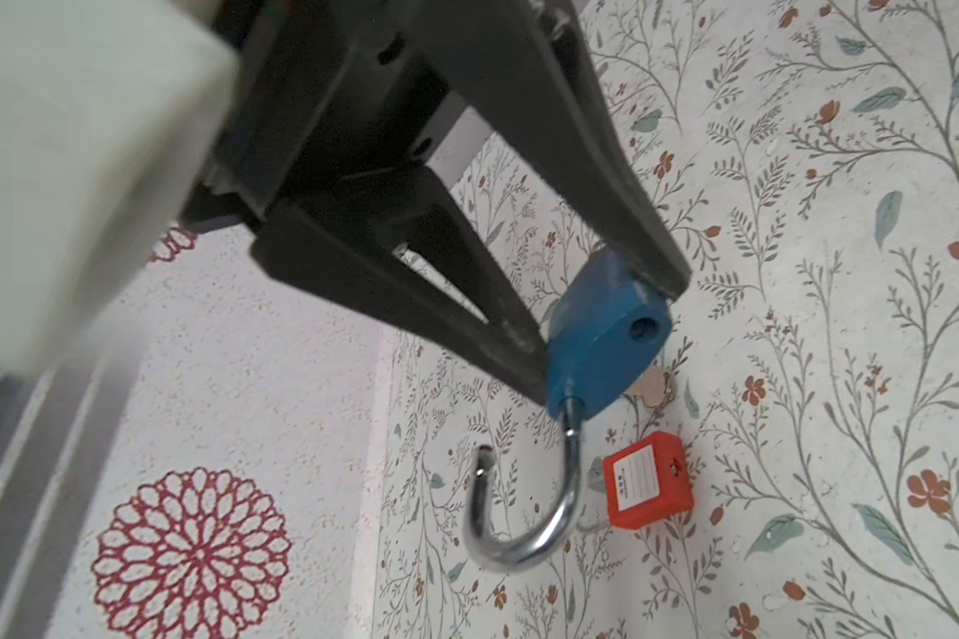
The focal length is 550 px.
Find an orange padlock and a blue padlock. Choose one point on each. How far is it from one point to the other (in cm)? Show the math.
Orange padlock: pixel (644, 472), depth ≈ 29.8 cm
Blue padlock: pixel (612, 323), depth ≈ 12.0 cm
Difference across the image ≈ 7.4 cm
Depth difference = 29.8 - 12.0 = 17.8 cm
Straight-line distance = √(difference across the image² + depth difference²) = √(7.4² + 17.8²) = 19.3 cm
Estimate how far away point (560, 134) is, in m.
0.105
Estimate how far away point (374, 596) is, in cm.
61.5
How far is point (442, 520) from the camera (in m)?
0.507
